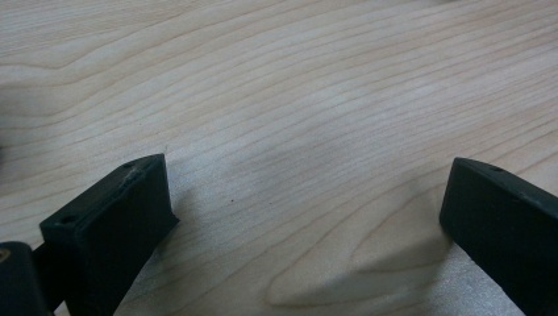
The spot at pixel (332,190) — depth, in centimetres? 10.0 cm
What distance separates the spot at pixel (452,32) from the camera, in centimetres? 13.3 cm
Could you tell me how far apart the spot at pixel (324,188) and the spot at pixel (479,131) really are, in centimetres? 6.7 cm
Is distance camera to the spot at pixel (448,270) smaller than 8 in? Yes
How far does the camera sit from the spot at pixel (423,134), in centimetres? 11.0 cm
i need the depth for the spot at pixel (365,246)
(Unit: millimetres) 92 mm
